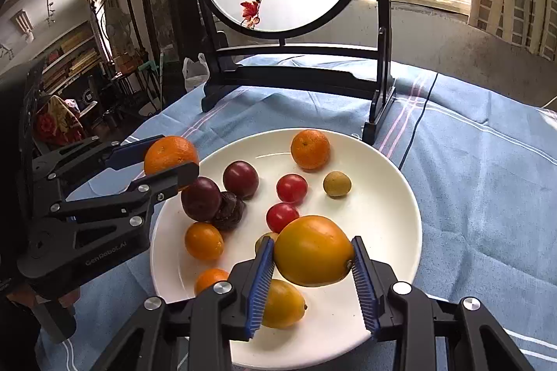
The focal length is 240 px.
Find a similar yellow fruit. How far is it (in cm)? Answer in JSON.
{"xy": [282, 305], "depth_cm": 14.6}
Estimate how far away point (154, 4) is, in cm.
104.9
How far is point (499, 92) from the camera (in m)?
0.704
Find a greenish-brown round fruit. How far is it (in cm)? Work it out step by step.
Location: (337, 184)
Edge pixels: (326, 174), (346, 194)
Span in the image = sqrt((346 - 326)^2 + (194 - 174)^2) = 28 px
Physical span ≈ 2.8 cm
Distance = focal length * physical span / span in the image = 240 * 2.8 / 28 = 24.0 cm
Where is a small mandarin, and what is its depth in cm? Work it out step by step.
Location: (310, 150)
Edge pixels: (310, 129), (310, 172)
Span in the image = 172 - 129 = 43 px
Physical span ≈ 4.8 cm
Distance = focal length * physical span / span in the image = 240 * 4.8 / 43 = 26.8 cm
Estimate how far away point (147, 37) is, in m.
1.327
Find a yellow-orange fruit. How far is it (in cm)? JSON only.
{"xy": [313, 256], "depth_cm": 10.1}
